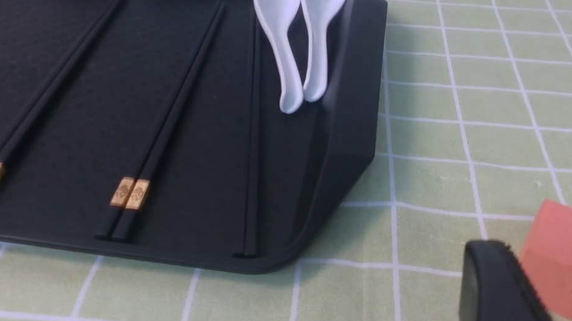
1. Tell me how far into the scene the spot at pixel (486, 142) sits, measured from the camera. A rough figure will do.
368 millimeters
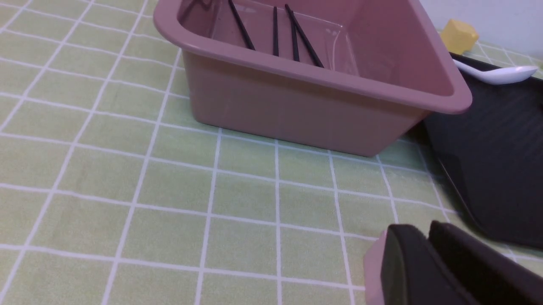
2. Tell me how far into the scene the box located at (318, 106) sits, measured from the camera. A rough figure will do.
279 millimeters
